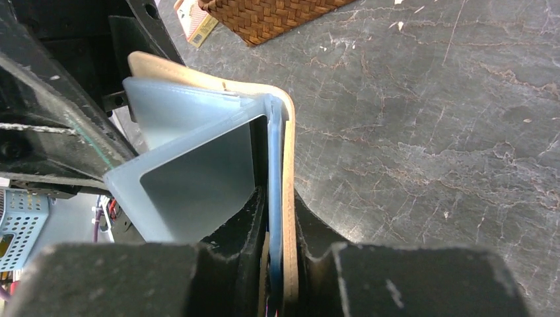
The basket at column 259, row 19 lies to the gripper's left.
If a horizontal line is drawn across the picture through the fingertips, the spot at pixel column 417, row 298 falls below it.
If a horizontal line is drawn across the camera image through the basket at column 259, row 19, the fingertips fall below it.
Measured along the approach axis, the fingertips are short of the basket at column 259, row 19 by 23cm.
